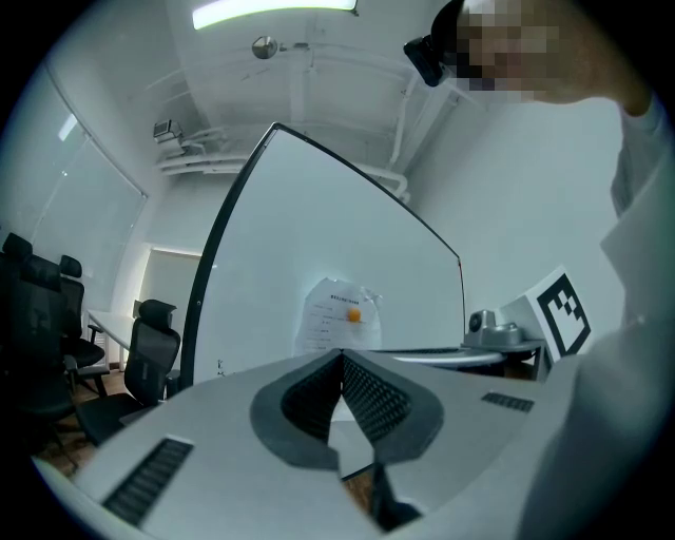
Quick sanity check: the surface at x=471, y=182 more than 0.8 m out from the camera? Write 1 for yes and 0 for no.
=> 1
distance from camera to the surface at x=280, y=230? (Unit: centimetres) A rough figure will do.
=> ~28 cm
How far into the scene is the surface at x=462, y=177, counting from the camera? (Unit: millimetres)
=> ~1201 mm
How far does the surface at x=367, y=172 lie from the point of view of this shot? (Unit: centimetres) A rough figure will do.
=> ~156 cm
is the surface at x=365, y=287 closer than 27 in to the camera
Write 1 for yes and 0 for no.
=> 1
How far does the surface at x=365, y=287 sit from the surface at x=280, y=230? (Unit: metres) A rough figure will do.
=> ~0.22 m
